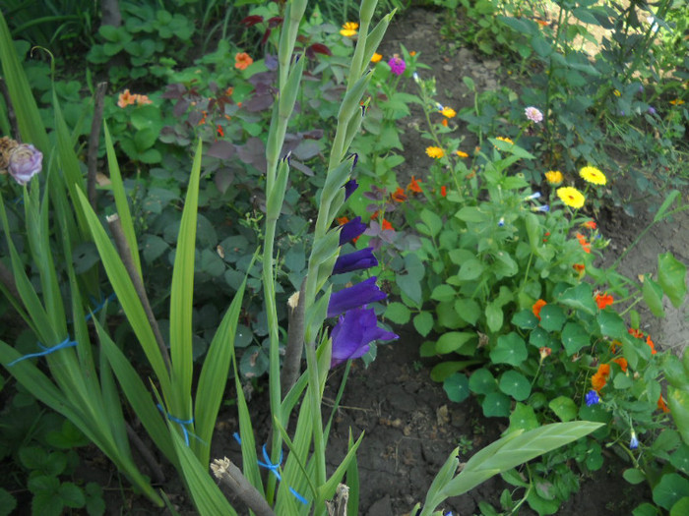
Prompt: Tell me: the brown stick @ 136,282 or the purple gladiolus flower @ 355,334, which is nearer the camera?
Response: purple gladiolus flower

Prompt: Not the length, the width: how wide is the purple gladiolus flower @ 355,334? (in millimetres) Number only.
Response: 77

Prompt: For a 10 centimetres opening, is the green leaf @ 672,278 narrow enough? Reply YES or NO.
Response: YES

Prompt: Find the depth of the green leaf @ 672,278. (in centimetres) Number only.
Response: 183.1

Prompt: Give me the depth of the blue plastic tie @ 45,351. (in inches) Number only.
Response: 57.2

